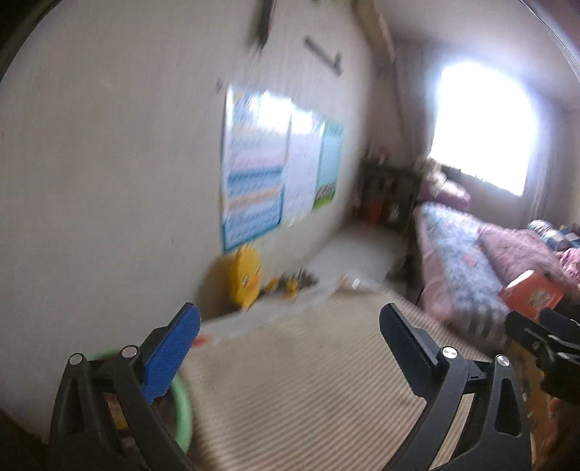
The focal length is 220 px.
### Camera-wise, the patterned bed at 457,254 or the green-rimmed red trash bin at 183,409, which is closer?
the green-rimmed red trash bin

### Which lies at a shorter distance from the camera: the dark shelf at 384,192 or the yellow duck toy at 247,275?
the yellow duck toy

### Would you say the striped beige cloth at 308,391 sits under 0.2 m away from the camera? (Y/N)
N

